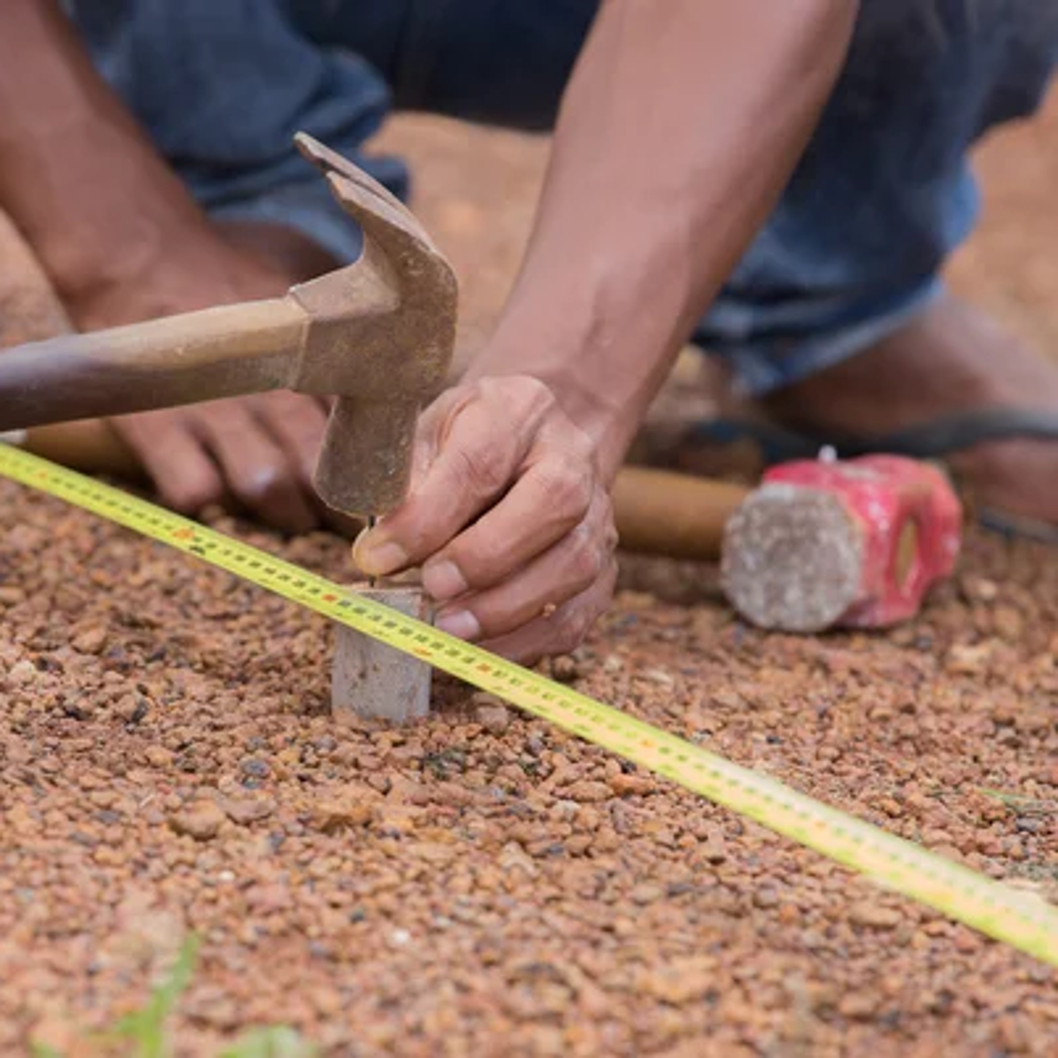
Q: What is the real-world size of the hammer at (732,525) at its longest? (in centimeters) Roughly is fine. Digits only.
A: 33
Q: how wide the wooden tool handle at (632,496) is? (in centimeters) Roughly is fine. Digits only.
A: 3
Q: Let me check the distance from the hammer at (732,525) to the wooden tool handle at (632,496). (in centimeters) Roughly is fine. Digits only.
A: 4
